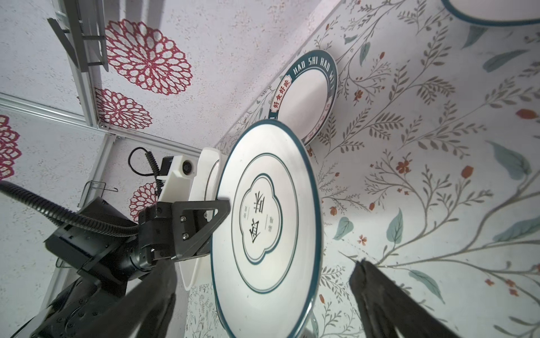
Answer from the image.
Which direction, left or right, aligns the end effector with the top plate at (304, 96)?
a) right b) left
a
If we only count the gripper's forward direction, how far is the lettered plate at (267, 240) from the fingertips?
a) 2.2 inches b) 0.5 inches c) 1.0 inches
a
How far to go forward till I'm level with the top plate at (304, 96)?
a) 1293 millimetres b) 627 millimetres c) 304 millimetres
c
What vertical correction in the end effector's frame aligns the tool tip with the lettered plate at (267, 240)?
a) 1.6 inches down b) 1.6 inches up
a
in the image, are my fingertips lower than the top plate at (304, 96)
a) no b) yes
b
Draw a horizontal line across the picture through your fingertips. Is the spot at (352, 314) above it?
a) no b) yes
a
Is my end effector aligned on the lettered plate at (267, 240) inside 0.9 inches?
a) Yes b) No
b
